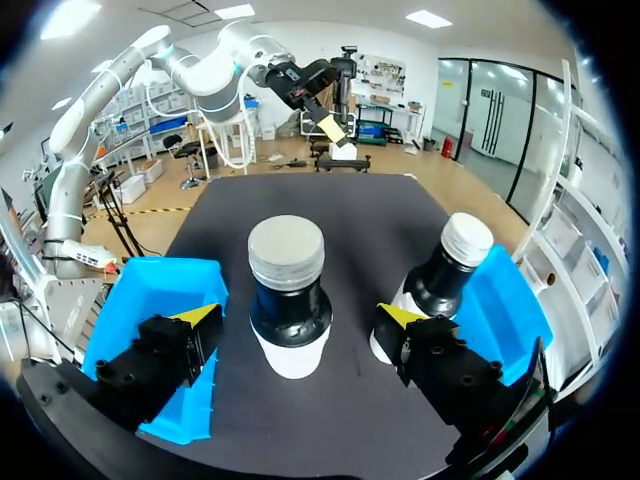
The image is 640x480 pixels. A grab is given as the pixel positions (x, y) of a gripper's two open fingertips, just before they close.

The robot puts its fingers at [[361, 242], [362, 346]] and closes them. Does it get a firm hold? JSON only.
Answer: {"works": false, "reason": "misses"}

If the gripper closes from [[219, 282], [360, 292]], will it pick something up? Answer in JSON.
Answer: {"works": true}

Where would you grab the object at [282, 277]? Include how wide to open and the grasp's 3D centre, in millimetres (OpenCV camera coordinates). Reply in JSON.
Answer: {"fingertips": [[245, 304], [331, 258]], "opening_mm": 59, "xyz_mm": [-10, 26, 118]}

